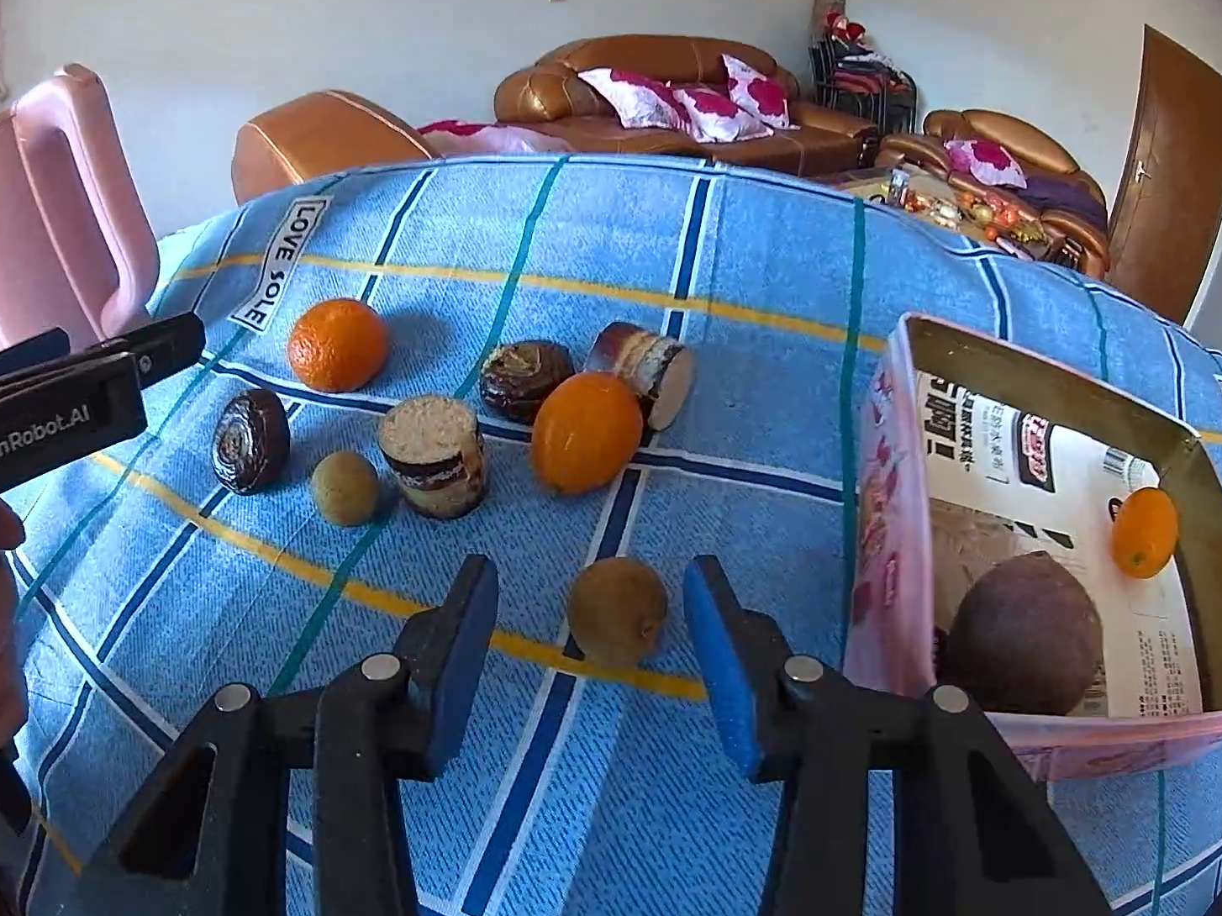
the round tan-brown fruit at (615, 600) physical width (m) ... 0.025
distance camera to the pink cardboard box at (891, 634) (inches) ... 3.9
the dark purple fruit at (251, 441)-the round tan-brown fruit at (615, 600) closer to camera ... round tan-brown fruit
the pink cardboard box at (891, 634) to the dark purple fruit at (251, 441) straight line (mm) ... 213
